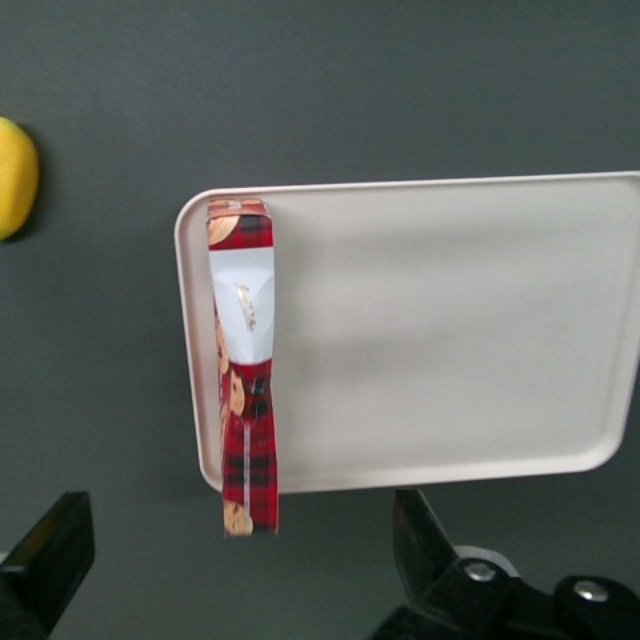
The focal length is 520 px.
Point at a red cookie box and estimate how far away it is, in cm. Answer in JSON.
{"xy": [248, 402], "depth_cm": 29.7}
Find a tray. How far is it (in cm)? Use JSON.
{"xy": [447, 335], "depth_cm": 40.8}
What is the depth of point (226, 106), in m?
0.342
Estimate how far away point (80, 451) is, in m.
0.419
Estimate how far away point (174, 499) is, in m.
0.438
